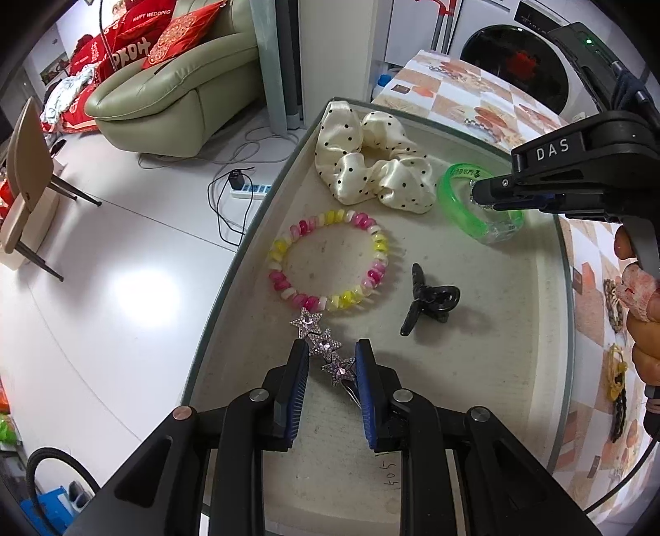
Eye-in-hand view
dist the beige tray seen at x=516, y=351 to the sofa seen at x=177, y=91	89.9 centimeters
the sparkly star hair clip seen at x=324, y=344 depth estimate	13.0 centimeters
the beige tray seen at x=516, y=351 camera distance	13.7 centimeters
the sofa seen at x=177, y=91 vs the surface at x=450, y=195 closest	the surface at x=450, y=195
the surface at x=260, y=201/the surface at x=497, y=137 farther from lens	the surface at x=260, y=201
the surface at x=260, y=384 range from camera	12.5 centimeters
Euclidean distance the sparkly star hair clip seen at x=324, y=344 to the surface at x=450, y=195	13.6 centimeters
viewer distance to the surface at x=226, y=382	12.2 centimeters
